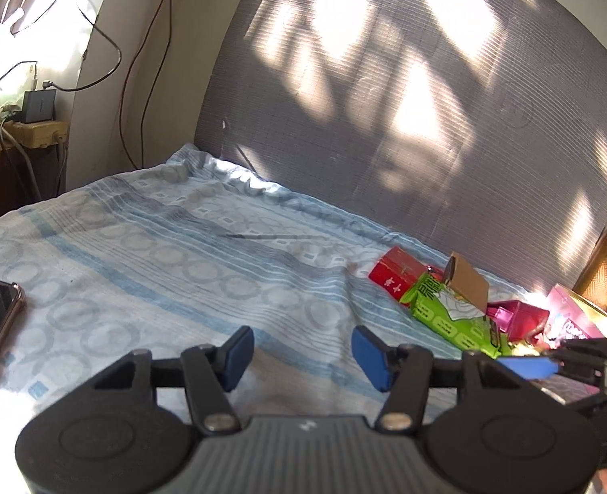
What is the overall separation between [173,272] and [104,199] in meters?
0.143

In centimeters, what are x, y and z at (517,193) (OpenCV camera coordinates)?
(35.6, -9.5, 39.9)

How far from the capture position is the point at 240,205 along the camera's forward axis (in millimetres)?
394

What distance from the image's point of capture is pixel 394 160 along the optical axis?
431 millimetres

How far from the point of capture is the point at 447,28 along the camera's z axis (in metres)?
0.326

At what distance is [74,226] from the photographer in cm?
21.1

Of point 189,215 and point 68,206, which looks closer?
point 68,206

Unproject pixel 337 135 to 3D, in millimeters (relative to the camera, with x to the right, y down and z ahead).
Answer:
(51, -171, 434)

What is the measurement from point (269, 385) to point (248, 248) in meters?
0.164

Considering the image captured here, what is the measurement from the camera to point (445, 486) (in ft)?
0.120

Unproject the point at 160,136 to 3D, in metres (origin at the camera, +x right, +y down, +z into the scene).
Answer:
(-0.256, -0.201, 0.468)

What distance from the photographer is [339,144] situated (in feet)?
1.440

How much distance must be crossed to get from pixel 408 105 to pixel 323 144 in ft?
0.478

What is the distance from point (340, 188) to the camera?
1.526 ft

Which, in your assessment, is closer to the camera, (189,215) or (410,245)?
(189,215)

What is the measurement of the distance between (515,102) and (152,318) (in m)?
0.543

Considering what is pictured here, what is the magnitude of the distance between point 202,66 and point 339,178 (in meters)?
0.304

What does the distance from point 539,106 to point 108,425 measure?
587mm

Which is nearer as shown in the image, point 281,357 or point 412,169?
point 281,357

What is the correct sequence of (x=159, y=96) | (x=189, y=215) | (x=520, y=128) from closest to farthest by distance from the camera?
(x=189, y=215) → (x=520, y=128) → (x=159, y=96)

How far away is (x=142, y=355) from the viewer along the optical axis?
0.080 meters

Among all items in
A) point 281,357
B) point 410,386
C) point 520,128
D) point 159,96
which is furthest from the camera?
point 159,96

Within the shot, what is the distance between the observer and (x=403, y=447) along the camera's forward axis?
4.9 cm
